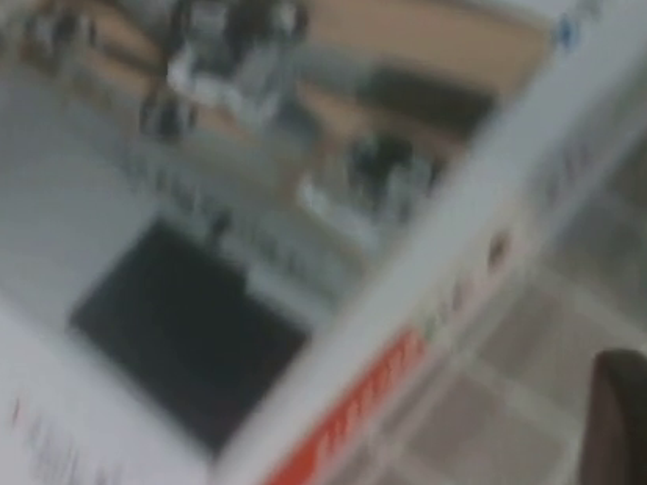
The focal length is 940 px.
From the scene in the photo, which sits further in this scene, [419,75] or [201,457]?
[419,75]

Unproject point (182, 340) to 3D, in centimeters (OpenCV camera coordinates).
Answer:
(-4.6, 3.2, 30.9)

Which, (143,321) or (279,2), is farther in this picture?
(279,2)

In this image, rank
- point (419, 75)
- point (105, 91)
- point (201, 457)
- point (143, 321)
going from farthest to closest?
point (105, 91) > point (419, 75) > point (143, 321) > point (201, 457)

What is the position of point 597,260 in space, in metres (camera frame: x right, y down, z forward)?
(0.096, 0.006, 0.332)

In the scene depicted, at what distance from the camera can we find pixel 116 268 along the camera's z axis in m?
0.33

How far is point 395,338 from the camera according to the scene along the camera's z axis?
30.9 cm

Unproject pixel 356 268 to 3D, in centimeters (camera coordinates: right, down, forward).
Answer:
(1.1, 0.9, 31.0)

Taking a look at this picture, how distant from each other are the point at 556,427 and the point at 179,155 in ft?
0.54

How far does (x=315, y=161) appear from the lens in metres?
0.34

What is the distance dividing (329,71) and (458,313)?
10.3 centimetres

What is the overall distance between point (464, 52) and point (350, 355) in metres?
0.12

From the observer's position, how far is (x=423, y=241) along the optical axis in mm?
312

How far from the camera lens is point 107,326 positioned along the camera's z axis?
0.32m

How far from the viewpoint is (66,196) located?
1.157 ft

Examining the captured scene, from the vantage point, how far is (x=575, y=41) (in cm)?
33.8

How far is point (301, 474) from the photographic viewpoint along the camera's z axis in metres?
0.30

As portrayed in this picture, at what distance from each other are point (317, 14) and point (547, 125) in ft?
0.34

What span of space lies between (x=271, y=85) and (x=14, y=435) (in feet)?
0.51

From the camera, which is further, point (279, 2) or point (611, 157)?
point (279, 2)

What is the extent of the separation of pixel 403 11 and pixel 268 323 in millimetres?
136

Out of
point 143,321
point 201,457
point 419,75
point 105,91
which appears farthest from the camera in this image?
point 105,91

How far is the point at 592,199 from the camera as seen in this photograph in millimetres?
344
